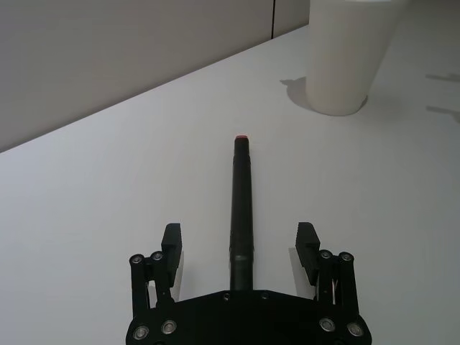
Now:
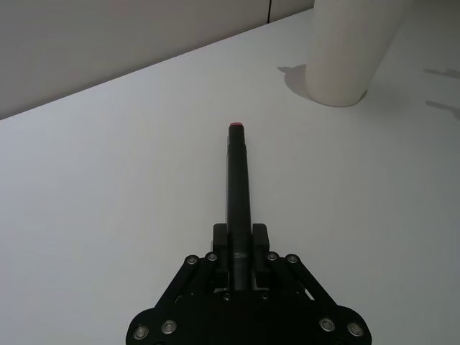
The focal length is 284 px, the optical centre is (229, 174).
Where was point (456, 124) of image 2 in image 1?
[457, 127]
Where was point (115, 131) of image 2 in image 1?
[129, 148]
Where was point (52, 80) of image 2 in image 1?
[72, 104]
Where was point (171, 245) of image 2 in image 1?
hidden
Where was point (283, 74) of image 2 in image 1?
[285, 87]
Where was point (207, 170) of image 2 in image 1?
[214, 180]
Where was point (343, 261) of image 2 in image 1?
hidden
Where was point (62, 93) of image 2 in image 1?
[81, 114]
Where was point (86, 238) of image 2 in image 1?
[104, 245]
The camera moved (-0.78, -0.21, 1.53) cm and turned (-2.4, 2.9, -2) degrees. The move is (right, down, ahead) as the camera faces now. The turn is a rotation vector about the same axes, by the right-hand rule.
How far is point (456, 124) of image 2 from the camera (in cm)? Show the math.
In image 1: (457, 127)
Lens distortion: small
Without the rotation = (457, 127) rotated by (2.4, -2.9, 2) degrees = (437, 124)
Shift in x = 437 - 456 = -19 px
Pixels from centre = 437 - 229 = 208 px
Depth = (focal length × move right - pixels from centre × move ahead) / shift = (284 × (-0.78) - 208 × 1.53) / (-19) = (-221.52 - 318.24) / (-19) = -539.76 / (-19) = 28.4 cm
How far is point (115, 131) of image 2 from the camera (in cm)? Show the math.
In image 1: (129, 148)
Lens distortion: small
Without the rotation = (129, 148) rotated by (2.4, -2.9, 2) degrees = (113, 132)
Shift in x = 113 - 115 = -2 px, too small to triangulate
Depth ≈ 25.7 cm
